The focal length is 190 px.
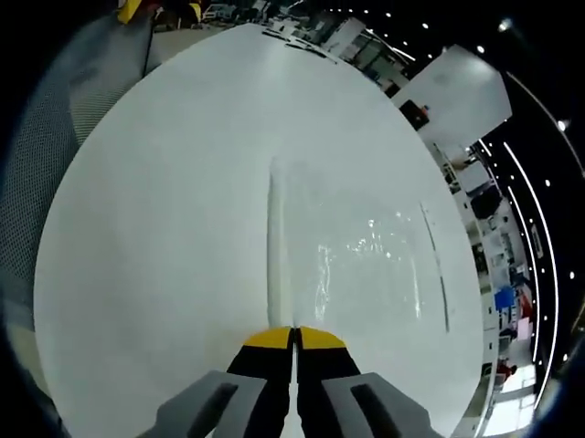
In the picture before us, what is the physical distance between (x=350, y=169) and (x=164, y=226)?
24.4 cm

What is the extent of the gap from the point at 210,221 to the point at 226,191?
3.1 centimetres

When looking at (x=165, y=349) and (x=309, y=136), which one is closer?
(x=165, y=349)

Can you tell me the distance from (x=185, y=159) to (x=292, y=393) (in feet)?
0.706

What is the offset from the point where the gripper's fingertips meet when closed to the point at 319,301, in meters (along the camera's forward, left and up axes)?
(0.028, -0.011, -0.002)

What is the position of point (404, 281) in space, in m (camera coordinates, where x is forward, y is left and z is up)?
(0.225, -0.151, -0.064)

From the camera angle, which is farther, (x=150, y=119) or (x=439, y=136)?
(x=439, y=136)

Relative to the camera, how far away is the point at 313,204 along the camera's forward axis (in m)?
0.194

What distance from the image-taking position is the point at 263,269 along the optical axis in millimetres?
144

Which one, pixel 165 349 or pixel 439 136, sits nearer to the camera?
pixel 165 349

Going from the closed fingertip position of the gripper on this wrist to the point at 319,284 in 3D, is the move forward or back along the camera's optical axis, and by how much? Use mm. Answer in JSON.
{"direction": "forward", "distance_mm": 35}

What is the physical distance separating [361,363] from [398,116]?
113.8 cm

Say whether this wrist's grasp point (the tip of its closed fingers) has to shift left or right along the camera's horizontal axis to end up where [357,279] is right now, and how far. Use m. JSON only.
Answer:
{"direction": "right", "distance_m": 0.054}

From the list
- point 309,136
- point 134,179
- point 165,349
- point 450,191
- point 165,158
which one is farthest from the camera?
point 450,191

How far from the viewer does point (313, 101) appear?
314 mm

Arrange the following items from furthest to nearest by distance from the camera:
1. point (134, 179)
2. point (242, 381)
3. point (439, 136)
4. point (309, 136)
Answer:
point (439, 136), point (309, 136), point (134, 179), point (242, 381)

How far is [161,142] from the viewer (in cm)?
13.8

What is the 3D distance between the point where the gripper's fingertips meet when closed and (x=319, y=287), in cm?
3.6

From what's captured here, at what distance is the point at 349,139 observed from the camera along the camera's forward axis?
30.6cm

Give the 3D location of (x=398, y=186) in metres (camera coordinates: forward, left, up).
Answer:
(0.329, -0.204, 0.093)

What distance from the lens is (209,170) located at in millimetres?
153

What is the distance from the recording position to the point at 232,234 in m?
0.142

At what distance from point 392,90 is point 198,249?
12.722ft

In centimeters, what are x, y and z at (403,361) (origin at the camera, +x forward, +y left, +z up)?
(17.4, -13.9, -16.1)

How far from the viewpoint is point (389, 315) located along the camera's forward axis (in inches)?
7.45

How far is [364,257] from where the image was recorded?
0.662ft

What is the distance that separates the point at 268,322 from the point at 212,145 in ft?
0.549
